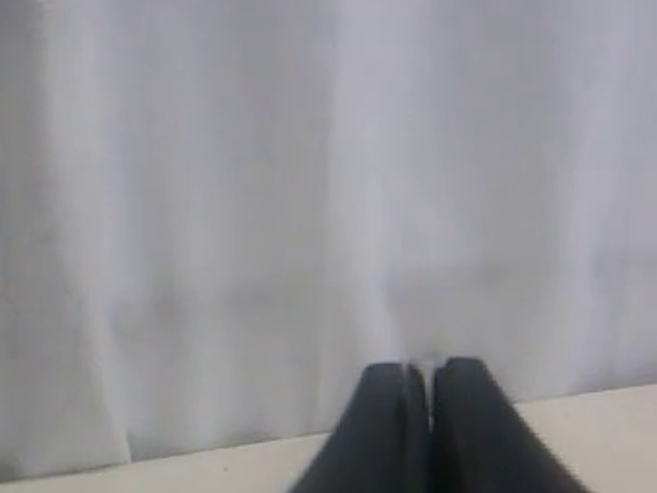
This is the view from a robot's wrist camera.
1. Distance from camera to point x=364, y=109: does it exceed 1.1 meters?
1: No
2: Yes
1: No
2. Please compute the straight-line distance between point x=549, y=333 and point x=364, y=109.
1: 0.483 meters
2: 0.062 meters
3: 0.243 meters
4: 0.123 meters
3: 0.243 meters
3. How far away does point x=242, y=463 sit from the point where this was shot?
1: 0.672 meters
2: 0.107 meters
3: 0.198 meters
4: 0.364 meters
1: 0.672 meters
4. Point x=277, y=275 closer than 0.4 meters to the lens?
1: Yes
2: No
2: No
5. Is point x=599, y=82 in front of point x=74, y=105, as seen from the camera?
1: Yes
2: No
2: No
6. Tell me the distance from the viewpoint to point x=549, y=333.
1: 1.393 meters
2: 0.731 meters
2: 0.731 meters
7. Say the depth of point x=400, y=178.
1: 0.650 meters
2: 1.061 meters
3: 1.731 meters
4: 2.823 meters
1: 0.650 meters
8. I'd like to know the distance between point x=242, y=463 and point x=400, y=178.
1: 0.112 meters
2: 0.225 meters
2: 0.225 meters
